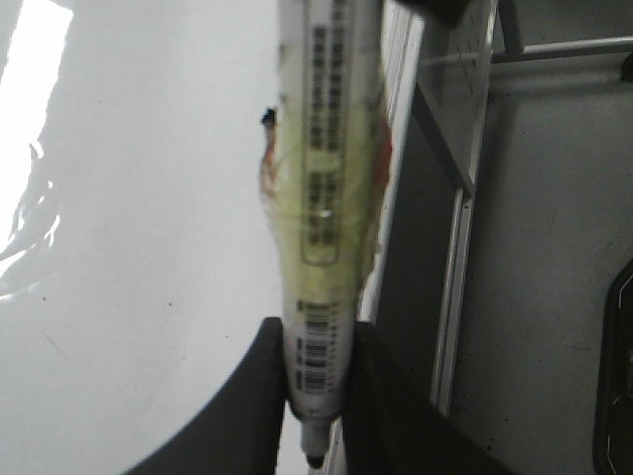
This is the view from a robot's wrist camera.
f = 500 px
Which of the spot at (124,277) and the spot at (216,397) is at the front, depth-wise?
The spot at (216,397)

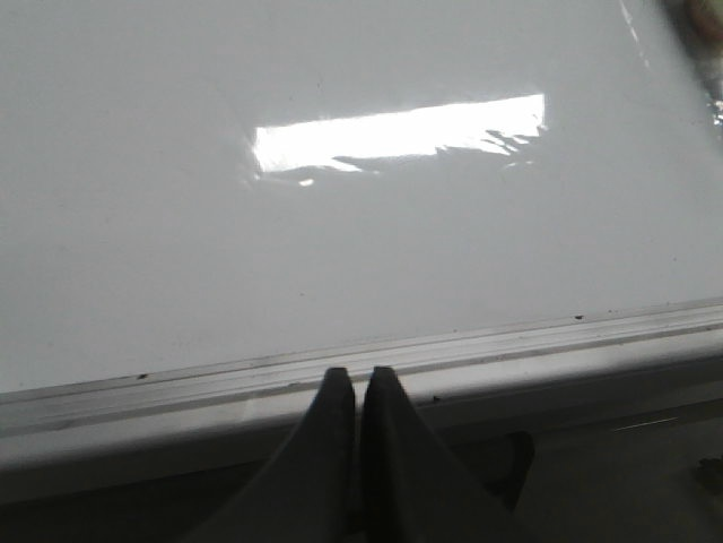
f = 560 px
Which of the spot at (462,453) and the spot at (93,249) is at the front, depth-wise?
The spot at (93,249)

